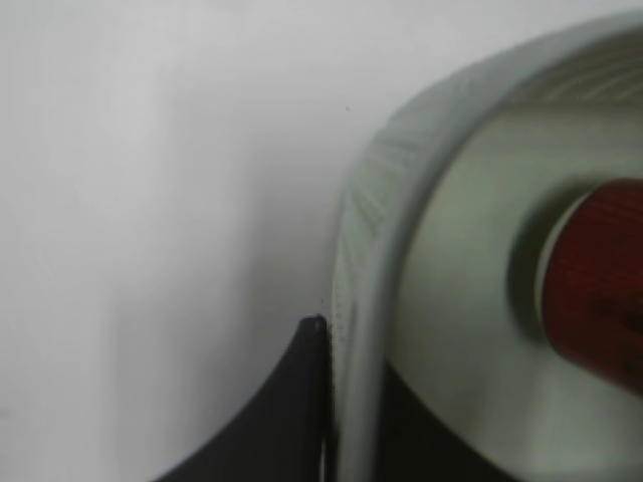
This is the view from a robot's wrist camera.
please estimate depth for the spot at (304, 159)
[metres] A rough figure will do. around 0.17 m
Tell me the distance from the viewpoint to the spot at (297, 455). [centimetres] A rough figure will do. around 7 cm
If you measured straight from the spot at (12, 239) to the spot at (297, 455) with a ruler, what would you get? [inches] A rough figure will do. around 6 in
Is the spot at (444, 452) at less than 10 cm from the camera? yes
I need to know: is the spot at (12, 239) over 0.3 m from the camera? no
